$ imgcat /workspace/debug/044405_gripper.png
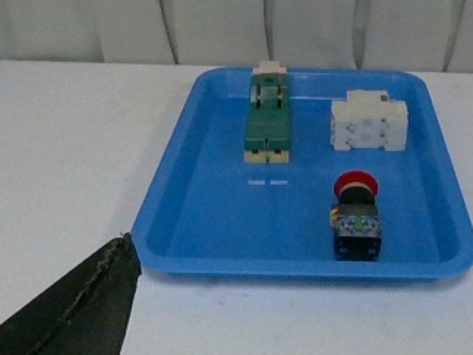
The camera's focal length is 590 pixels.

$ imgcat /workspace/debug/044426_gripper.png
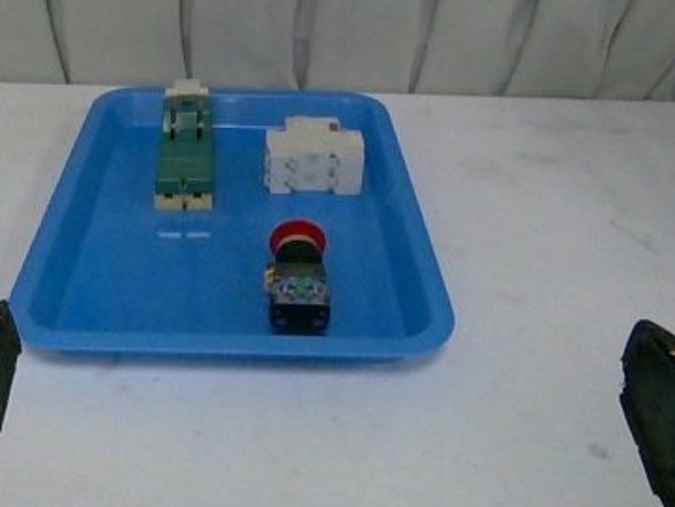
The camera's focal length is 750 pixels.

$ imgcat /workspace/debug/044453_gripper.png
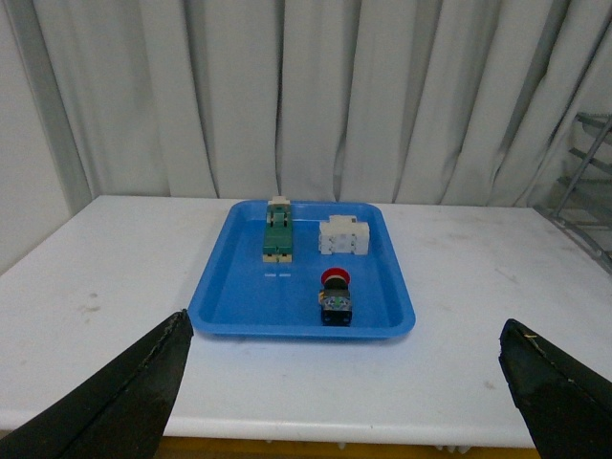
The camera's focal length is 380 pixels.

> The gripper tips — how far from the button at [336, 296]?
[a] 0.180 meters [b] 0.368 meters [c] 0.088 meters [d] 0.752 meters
[b] 0.368 meters
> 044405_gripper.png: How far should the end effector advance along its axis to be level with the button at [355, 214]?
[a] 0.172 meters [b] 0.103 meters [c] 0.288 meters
[c] 0.288 meters
